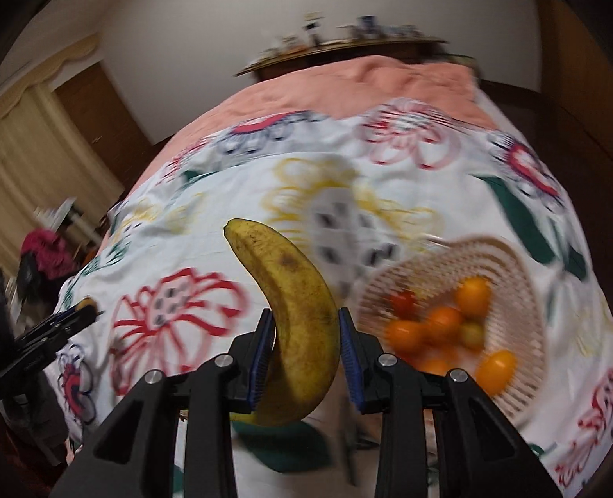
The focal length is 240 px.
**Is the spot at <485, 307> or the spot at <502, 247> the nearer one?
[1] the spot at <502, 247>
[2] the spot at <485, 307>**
[1] the spot at <502, 247>

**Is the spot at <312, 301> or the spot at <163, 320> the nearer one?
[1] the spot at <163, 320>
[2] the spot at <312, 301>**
[2] the spot at <312, 301>

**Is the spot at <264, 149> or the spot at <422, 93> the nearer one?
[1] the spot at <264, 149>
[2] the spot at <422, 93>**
[1] the spot at <264, 149>

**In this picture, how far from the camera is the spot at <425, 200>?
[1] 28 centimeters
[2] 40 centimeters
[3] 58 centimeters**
[1] 28 centimeters

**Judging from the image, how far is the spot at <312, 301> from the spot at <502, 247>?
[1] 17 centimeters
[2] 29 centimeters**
[1] 17 centimeters

